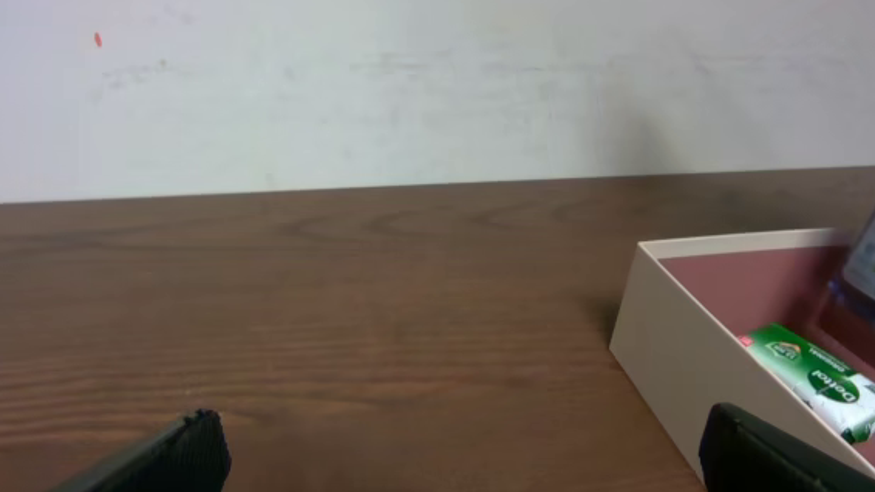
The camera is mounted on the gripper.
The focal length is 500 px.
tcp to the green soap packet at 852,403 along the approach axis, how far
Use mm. 148 mm more.
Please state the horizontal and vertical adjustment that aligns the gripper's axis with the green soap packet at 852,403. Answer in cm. The in-plane displacement from the gripper axis to the green soap packet at 852,403 amounts to 23 cm to the right and 13 cm down.
